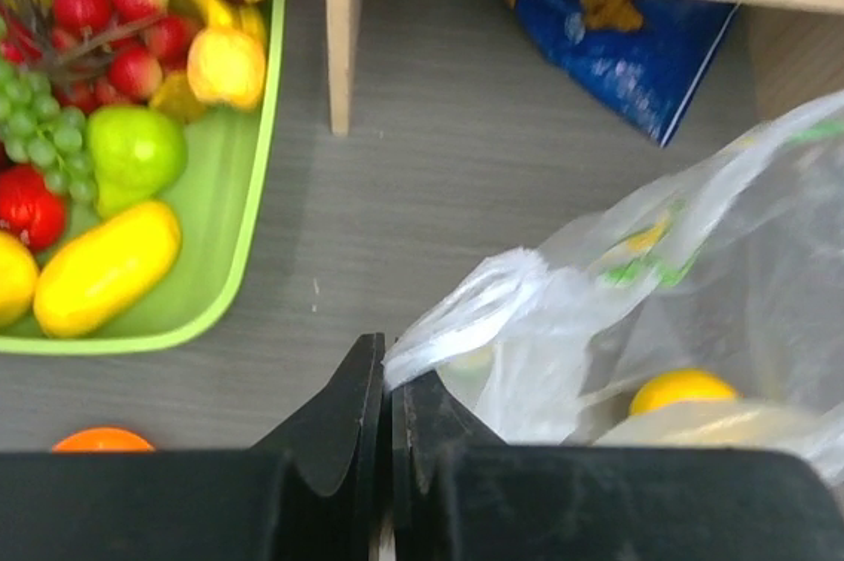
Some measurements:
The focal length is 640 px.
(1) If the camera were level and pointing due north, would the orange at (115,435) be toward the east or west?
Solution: west
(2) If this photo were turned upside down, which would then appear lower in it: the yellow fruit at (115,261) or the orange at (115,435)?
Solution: the yellow fruit
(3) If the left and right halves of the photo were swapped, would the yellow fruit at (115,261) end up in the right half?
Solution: yes
